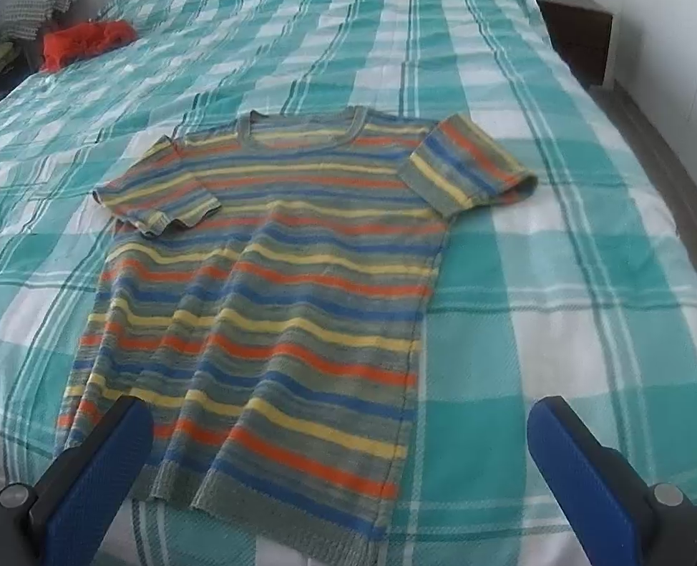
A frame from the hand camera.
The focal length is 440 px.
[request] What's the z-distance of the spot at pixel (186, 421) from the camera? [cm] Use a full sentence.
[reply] The spot at pixel (186, 421) is at a depth of 28.1 cm.
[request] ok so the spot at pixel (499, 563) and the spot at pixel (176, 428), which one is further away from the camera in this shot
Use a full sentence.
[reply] Between the spot at pixel (499, 563) and the spot at pixel (176, 428), the one lying at greater depth is the spot at pixel (176, 428).
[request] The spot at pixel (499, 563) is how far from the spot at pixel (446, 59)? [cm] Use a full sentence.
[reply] Measured in 3D, the distance from the spot at pixel (446, 59) to the spot at pixel (499, 563) is 74.5 cm.
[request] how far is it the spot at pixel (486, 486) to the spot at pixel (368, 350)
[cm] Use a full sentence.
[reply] The spot at pixel (486, 486) and the spot at pixel (368, 350) are 12.9 cm apart.
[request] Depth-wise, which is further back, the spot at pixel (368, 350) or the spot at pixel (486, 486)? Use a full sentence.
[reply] Of the spot at pixel (368, 350) and the spot at pixel (486, 486), the one farther from the camera is the spot at pixel (368, 350).
